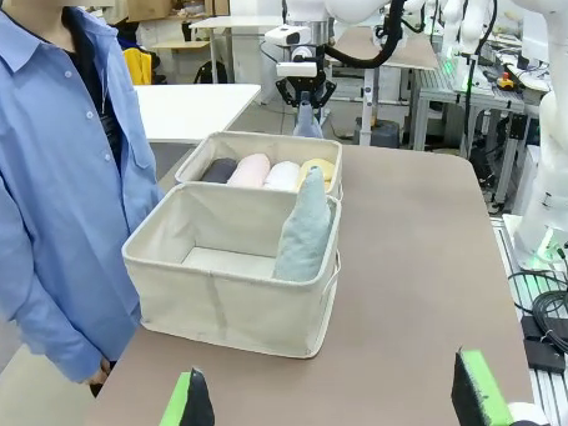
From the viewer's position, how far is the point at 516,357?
590 mm

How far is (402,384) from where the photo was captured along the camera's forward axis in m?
0.57

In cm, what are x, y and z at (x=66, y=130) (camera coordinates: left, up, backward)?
(32.6, 12.8, -62.2)

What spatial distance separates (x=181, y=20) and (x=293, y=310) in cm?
398.0

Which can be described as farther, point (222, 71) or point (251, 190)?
point (222, 71)

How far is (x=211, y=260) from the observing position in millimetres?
788

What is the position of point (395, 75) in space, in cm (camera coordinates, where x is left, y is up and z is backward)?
(-80.7, 101.1, -314.6)

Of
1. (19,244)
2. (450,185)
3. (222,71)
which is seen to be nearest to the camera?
(19,244)

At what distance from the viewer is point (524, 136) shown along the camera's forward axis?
7.540 feet

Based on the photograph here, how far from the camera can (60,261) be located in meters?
0.66

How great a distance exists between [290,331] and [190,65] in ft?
13.36

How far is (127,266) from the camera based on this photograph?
0.59m

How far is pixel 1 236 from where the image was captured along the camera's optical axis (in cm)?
56.2

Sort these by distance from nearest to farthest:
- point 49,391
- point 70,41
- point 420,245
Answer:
point 70,41 → point 420,245 → point 49,391

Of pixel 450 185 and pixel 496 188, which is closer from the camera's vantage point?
pixel 450 185

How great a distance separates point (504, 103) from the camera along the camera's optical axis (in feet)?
6.73

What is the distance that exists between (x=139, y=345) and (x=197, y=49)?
3.83 metres

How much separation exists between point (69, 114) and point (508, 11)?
413.9cm

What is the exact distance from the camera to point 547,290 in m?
0.92

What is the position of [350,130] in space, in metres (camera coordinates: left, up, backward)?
(-0.584, 0.734, -3.942)

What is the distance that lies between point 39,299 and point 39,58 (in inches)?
14.72

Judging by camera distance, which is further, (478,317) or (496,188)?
(496,188)

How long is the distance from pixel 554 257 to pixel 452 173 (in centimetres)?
33.7
